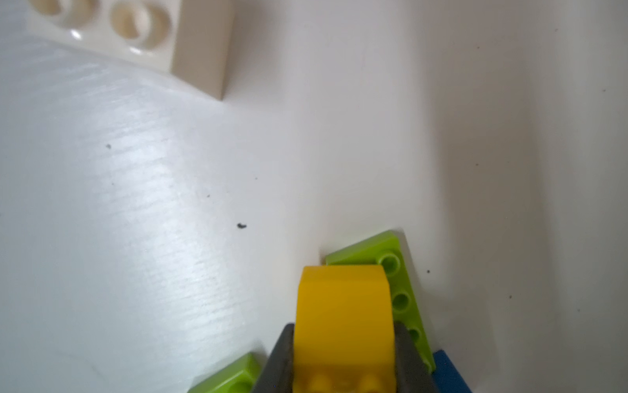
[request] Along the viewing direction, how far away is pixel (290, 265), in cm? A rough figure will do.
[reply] Somewhere near 11 cm.
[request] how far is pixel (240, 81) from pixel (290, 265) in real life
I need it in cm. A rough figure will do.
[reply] I get 7 cm.
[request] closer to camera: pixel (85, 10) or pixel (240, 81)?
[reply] pixel (85, 10)
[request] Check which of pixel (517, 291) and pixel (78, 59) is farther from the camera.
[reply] Pixel (517, 291) is deeper.
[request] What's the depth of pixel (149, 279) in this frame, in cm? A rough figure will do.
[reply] About 11 cm.
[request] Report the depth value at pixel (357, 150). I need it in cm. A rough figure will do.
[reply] Somewhere near 11 cm.
